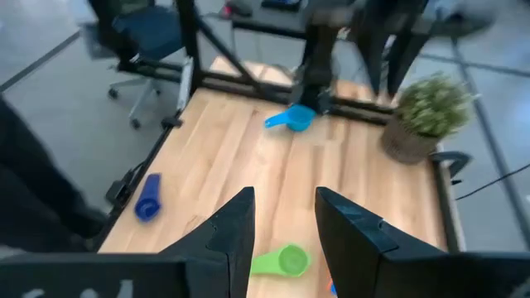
Getting the light blue cup to the potted plant means moving it which way on screen, right or left?
(a) left
(b) right
b
For grasp planning: is the width of the potted plant more than 200 millimeters?
(a) Yes
(b) No
b
